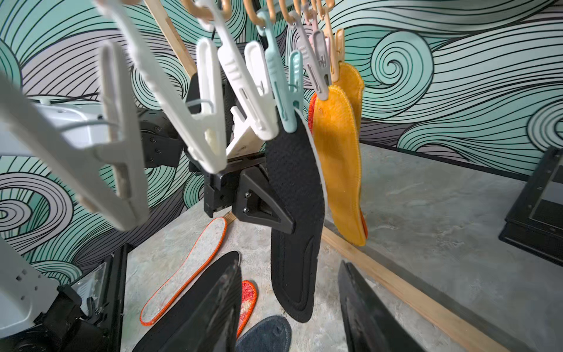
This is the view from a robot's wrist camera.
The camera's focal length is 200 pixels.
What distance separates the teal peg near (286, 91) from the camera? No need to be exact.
Around 0.15 m

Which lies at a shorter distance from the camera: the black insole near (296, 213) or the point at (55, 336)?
The black insole near (296, 213)

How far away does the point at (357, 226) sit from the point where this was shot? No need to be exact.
Around 0.28 m

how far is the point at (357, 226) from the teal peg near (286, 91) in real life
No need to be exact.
Around 0.21 m

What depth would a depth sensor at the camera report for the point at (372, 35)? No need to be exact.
Around 0.45 m

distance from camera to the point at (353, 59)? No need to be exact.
Around 0.51 m

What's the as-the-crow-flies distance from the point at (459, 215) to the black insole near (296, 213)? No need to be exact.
Around 0.32 m

